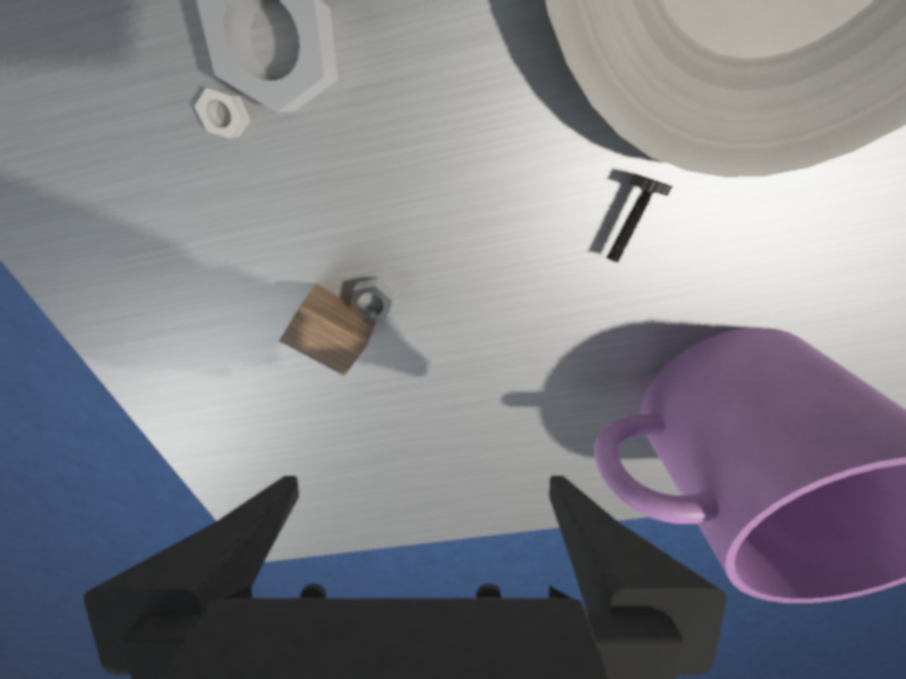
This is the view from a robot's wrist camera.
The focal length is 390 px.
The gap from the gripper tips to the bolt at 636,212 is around 125 mm.
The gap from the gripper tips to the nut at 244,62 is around 145 mm.
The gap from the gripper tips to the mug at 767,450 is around 120 mm.
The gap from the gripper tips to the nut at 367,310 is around 77 mm.
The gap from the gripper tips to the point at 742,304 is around 159 mm.
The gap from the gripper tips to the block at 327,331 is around 70 mm.
